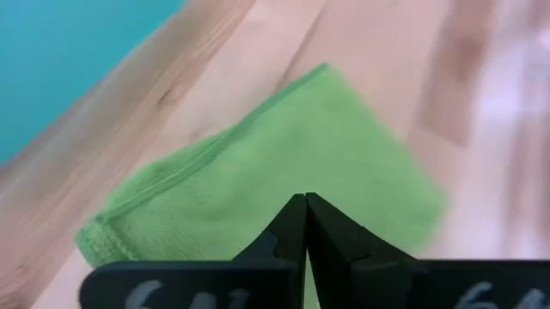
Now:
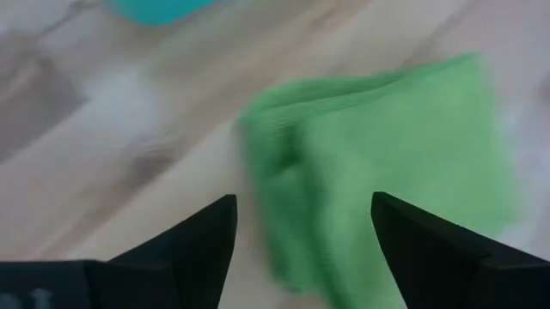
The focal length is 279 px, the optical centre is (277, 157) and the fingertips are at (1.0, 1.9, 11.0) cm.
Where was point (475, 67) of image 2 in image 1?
[334, 75]
